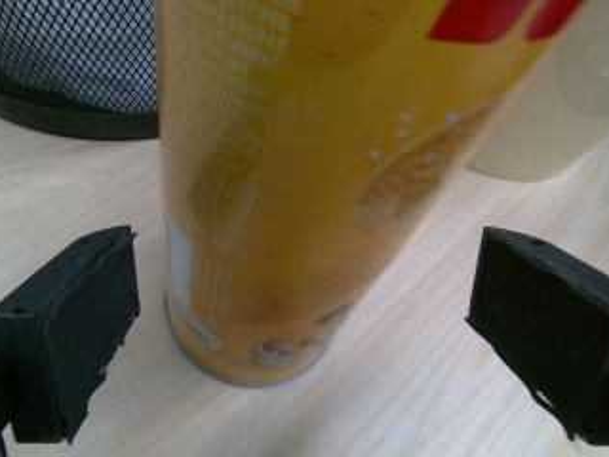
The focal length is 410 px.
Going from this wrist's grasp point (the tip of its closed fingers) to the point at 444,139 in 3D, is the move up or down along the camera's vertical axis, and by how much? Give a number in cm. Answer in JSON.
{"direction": "up", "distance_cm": 2.2}

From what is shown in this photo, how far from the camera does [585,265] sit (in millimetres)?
80

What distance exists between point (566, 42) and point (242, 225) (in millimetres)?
175

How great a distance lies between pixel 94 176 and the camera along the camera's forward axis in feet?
0.60

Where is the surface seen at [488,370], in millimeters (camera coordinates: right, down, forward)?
(74, 58, 175)

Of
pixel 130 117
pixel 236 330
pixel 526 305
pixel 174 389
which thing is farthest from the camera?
pixel 130 117

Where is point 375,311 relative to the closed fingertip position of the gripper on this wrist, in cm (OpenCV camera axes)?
(3.0, 2.8, 6.4)

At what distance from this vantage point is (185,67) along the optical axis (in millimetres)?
67

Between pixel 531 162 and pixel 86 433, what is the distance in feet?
0.82

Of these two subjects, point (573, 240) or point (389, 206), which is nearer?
point (389, 206)

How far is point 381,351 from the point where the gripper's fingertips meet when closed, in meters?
0.07

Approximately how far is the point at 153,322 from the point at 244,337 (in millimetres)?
53

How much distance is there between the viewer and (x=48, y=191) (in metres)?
0.17

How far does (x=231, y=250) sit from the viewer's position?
8.9 cm

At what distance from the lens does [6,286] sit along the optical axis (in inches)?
5.68

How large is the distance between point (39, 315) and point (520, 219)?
23.6cm

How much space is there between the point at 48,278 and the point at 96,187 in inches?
4.92

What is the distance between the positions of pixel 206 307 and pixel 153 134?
12.4cm

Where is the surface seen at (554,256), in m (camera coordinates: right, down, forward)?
(0.048, 0.005, 0.083)

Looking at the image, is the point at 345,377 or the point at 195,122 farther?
the point at 345,377

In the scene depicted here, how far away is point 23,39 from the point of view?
0.506 feet

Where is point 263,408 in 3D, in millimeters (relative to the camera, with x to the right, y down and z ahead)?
(-15, 63, 143)

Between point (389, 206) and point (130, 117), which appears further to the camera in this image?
point (130, 117)

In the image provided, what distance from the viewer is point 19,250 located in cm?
15.4

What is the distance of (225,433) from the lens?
0.444ft

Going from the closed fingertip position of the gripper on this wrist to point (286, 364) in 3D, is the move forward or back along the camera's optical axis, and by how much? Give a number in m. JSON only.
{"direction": "forward", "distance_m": 0.021}

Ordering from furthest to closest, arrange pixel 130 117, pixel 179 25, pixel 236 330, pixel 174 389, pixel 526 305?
pixel 130 117
pixel 174 389
pixel 236 330
pixel 526 305
pixel 179 25
